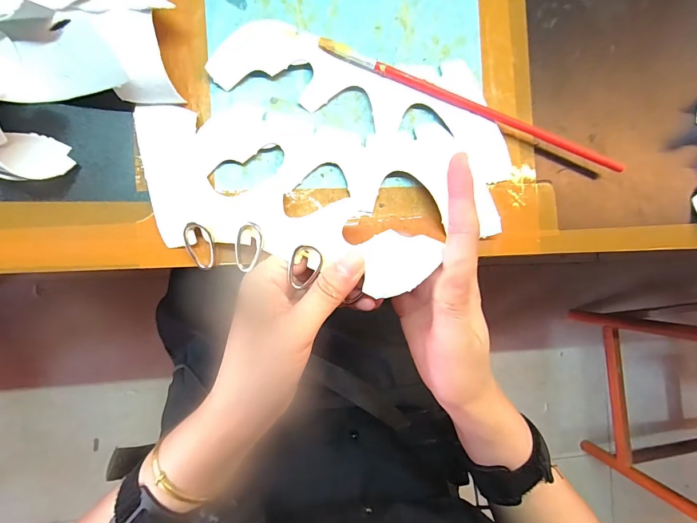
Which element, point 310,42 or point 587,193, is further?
point 587,193

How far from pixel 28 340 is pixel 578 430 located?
5.393 ft

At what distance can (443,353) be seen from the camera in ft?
0.65

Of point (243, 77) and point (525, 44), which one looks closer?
point (243, 77)

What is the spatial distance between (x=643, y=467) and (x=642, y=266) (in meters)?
0.80

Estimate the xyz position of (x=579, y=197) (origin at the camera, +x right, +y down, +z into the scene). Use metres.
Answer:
(0.189, -0.052, 0.288)

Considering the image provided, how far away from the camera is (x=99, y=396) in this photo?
3.003ft

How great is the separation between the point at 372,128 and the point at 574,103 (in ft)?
0.58

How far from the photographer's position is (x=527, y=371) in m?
1.09

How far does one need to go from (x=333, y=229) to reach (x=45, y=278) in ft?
3.35

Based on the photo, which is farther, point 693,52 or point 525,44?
point 693,52

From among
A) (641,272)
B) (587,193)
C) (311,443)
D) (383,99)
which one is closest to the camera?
(383,99)

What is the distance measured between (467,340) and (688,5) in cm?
37.9

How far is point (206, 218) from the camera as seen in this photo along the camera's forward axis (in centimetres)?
23.0

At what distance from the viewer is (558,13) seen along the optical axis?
11.50 inches

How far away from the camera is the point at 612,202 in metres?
0.29

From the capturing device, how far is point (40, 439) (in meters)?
0.90

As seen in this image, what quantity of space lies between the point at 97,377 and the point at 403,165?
1.06 metres

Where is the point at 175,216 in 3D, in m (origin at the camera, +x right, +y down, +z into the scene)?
(-0.113, -0.030, 0.232)

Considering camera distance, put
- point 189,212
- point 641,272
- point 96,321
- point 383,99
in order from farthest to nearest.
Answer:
point 641,272
point 96,321
point 383,99
point 189,212

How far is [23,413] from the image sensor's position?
34.89 inches

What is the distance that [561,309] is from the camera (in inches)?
46.66

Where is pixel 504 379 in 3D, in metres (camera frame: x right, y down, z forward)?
(0.490, 0.370, 1.107)
